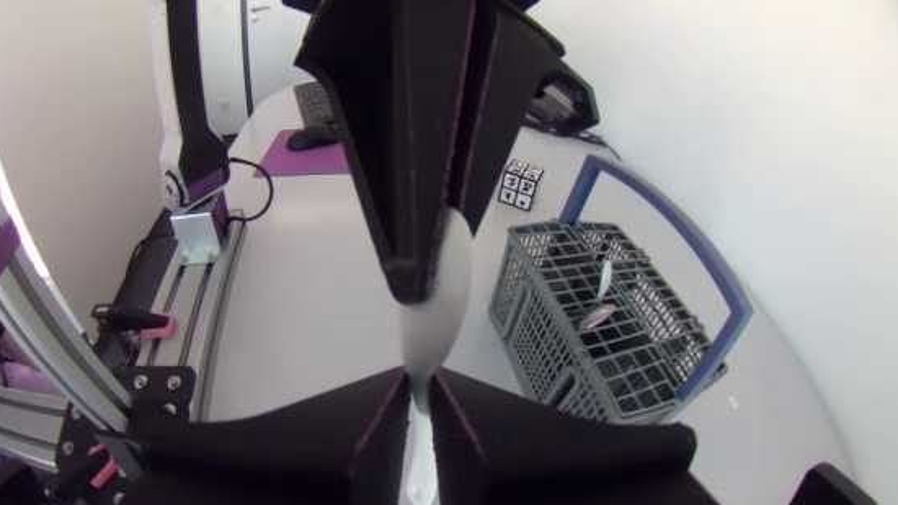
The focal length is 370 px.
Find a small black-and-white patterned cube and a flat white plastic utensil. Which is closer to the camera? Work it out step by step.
Small black-and-white patterned cube: at (520, 183), depth ≈ 59.3 cm
Flat white plastic utensil: at (431, 319), depth ≈ 8.6 cm
Comparison: 8.6 < 59.3
Closer to the camera: flat white plastic utensil
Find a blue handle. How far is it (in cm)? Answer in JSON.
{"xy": [670, 210], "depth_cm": 22.7}
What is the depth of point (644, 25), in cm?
68.1
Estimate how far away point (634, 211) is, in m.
0.67
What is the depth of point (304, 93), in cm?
102.8
